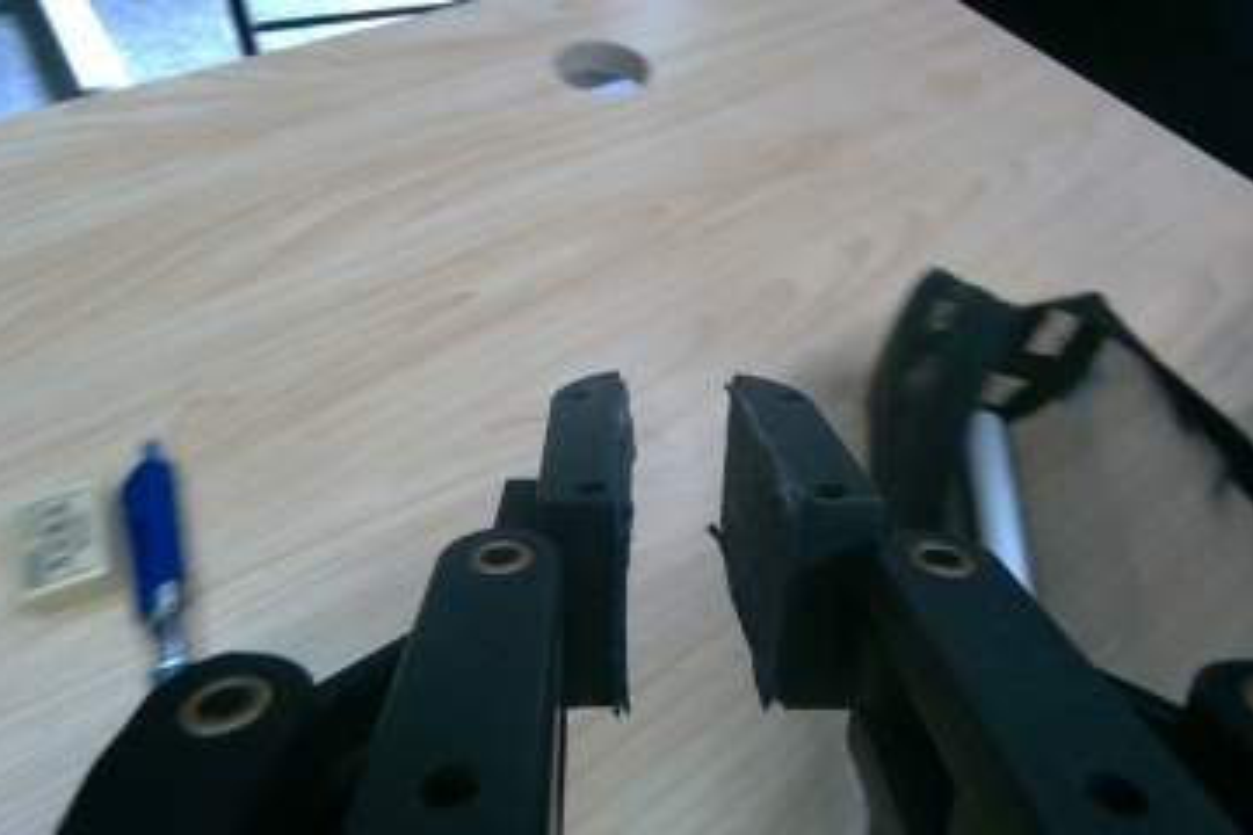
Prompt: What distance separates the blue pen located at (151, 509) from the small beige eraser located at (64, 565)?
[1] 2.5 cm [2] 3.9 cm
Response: [1]

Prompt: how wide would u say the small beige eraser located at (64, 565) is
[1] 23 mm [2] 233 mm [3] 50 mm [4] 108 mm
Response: [1]

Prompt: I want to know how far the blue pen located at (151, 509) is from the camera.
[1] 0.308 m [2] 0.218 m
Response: [2]

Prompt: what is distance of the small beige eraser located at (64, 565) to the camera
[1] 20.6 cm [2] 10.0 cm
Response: [1]

